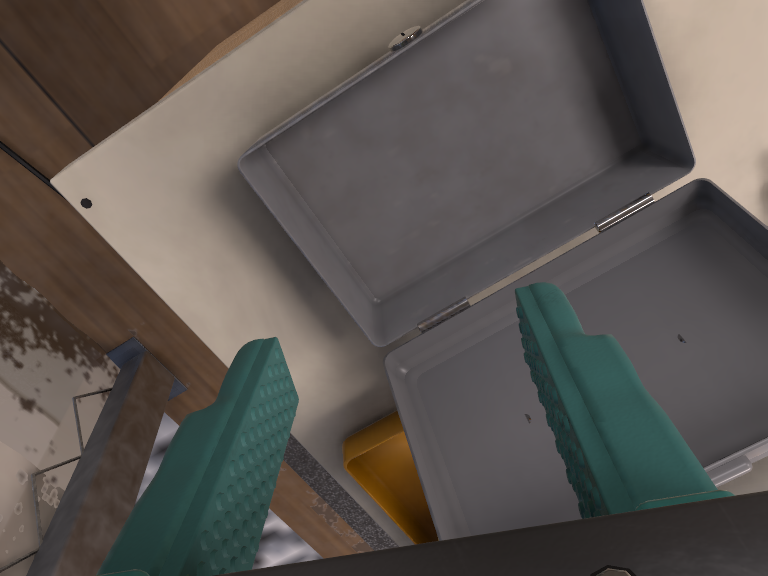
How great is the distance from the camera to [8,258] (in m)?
1.34

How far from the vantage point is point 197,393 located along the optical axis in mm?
1573

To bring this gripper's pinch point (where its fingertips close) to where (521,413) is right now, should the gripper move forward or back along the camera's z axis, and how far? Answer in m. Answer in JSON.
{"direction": "forward", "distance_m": 0.232}

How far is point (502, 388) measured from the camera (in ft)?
1.31

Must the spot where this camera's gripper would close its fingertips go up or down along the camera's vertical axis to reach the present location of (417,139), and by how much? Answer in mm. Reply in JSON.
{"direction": "up", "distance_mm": 117}

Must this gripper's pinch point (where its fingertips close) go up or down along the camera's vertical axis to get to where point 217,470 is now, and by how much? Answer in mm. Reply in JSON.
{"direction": "down", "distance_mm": 17}

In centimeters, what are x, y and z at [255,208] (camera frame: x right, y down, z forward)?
(-9.2, -5.7, 43.0)

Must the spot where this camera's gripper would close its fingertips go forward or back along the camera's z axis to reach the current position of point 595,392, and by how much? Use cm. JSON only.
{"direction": "back", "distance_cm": 5.3}

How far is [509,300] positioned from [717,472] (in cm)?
17.4

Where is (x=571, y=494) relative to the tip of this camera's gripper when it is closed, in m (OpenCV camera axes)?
(0.102, 0.102, 0.188)

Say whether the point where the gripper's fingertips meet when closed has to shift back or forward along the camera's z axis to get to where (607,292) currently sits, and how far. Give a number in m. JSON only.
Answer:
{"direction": "forward", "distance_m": 0.254}

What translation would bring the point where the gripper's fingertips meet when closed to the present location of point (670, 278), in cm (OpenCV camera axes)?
(18.1, -2.1, 23.7)

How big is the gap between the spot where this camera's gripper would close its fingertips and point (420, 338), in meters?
0.28

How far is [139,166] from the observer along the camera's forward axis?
0.41 m

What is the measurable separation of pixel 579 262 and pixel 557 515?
0.561 ft

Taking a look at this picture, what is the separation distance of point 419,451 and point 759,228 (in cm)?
24.7

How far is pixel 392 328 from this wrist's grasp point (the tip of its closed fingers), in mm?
291

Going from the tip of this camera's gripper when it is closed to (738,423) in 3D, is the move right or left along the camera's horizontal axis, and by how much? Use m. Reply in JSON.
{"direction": "right", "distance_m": 0.185}

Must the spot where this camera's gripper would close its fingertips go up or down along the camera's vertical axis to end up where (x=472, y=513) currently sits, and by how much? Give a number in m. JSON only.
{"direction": "down", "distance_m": 0.121}

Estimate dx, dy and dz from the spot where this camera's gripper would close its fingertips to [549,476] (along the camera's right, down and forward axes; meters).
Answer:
(0.092, 0.096, 0.200)
